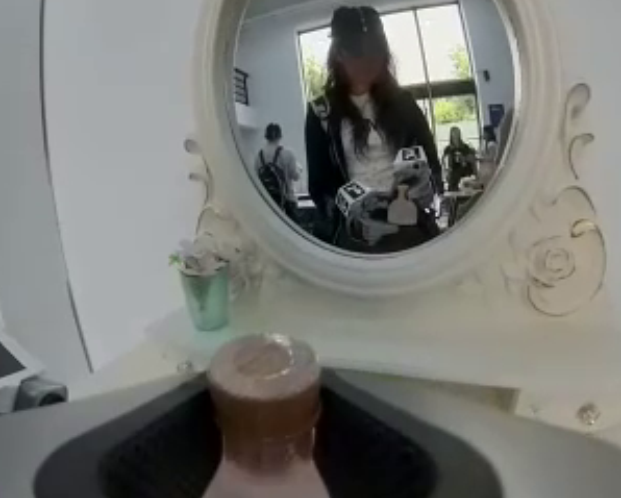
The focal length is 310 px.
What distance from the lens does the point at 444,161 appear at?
415 mm

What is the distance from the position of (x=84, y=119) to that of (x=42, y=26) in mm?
489

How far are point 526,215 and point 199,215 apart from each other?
516mm

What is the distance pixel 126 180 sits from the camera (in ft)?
2.084

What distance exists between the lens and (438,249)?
16.81 inches

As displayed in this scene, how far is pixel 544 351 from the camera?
352mm

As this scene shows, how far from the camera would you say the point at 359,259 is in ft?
1.570

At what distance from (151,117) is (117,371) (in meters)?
0.515

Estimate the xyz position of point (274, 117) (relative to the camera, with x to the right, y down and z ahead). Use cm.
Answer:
(-5.7, -21.5, 48.5)

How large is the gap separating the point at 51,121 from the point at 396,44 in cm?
100.1

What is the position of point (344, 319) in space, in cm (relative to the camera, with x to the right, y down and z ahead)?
(5.4, 11.1, 49.1)

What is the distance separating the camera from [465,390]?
1.335 feet

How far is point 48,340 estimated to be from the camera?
80.4cm

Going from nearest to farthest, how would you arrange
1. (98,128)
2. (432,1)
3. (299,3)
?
(432,1), (299,3), (98,128)

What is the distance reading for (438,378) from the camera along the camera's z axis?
0.349m

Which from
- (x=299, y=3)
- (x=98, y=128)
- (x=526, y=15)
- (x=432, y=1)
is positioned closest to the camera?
(x=526, y=15)

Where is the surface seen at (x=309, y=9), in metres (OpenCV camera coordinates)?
(0.008, -0.377, 0.416)

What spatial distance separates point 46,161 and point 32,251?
0.294m

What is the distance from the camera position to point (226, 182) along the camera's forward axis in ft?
1.619

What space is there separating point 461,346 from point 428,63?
0.385m

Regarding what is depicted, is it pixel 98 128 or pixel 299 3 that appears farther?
pixel 98 128

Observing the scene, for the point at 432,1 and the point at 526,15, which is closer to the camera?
the point at 526,15

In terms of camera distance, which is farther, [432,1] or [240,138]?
[240,138]
